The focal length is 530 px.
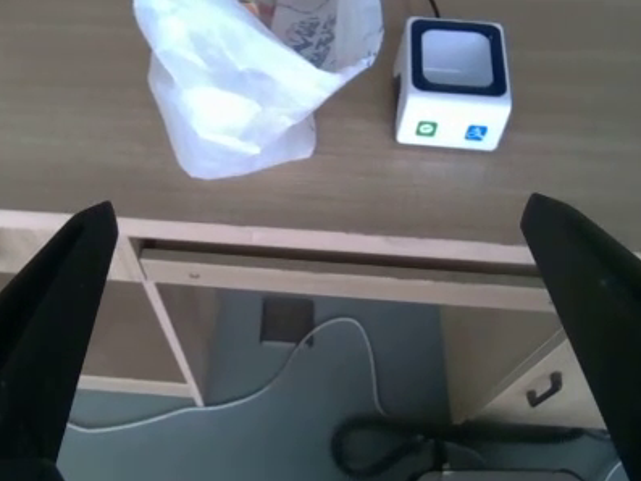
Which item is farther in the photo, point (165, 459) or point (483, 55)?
point (165, 459)

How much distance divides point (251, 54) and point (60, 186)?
0.755 feet

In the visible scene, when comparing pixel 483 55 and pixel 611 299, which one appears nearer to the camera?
pixel 611 299

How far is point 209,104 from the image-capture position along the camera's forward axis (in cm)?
37.5

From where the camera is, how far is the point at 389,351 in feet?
3.835

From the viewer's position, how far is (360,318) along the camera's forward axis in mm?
1202

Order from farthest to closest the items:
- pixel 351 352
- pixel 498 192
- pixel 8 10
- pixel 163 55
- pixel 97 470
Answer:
pixel 351 352 > pixel 97 470 > pixel 8 10 > pixel 498 192 > pixel 163 55

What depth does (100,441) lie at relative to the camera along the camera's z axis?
1021 mm

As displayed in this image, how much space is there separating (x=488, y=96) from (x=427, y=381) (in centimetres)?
78.3

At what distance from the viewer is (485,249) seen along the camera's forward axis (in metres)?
0.476

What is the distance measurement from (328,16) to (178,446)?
848 mm

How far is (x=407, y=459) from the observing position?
1.054 meters

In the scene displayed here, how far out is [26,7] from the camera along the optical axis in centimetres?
60.3

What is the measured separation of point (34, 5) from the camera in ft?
1.990

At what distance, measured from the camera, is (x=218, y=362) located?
1.122 metres

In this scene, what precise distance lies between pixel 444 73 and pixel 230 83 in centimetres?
22.3

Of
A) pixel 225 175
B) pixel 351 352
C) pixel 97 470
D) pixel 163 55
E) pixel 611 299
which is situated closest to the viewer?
pixel 611 299

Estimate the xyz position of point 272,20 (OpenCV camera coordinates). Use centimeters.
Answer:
(-5.3, -23.6, 56.7)

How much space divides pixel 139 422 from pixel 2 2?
2.600ft

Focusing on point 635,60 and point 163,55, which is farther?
point 635,60

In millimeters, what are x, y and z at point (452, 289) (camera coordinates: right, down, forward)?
(140, 54, 587)

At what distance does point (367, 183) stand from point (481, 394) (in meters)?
0.593

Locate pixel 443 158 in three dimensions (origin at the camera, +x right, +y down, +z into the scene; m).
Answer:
(0.115, -0.077, 0.522)
